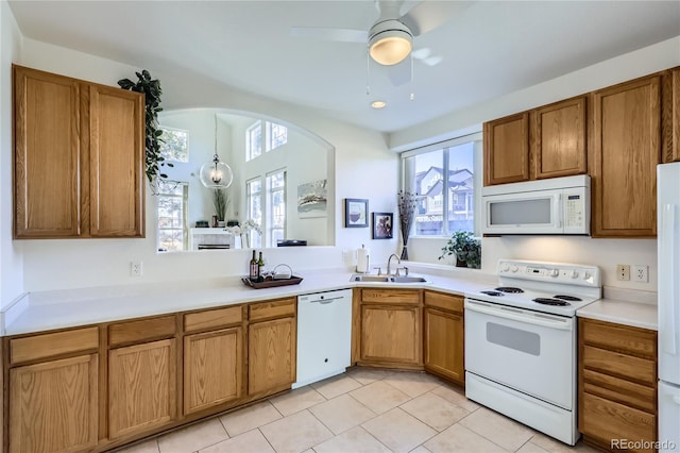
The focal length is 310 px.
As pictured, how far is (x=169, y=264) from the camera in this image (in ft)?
8.51

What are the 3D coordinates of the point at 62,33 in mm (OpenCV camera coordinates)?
(-1809, -1255, 2041)

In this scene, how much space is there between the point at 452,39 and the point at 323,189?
312cm

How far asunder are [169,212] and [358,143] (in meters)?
6.31

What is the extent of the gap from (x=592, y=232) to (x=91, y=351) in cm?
335

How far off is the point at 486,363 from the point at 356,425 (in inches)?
43.5

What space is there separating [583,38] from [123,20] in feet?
9.60

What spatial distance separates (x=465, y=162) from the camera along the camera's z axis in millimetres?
3596

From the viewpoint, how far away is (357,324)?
3045 mm

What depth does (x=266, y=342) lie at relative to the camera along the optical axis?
8.21 feet

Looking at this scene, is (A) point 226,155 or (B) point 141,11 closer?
(B) point 141,11

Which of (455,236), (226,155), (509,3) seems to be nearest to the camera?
(509,3)

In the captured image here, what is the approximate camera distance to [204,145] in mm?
8695

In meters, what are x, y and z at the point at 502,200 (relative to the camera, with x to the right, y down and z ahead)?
(1.38, -0.22, 2.68)

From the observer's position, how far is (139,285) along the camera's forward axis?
8.02 feet

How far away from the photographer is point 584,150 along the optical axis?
2248mm

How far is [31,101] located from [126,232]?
0.92 m

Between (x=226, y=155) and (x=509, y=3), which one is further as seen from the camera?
(x=226, y=155)

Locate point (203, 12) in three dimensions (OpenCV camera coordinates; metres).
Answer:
(-0.80, -1.25, 1.83)

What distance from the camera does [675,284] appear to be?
159cm

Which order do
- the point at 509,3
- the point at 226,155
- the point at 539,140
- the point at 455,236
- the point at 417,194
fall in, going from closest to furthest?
the point at 509,3 < the point at 539,140 < the point at 455,236 < the point at 417,194 < the point at 226,155

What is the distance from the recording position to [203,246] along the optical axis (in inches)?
289

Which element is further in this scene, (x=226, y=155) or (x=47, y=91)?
(x=226, y=155)
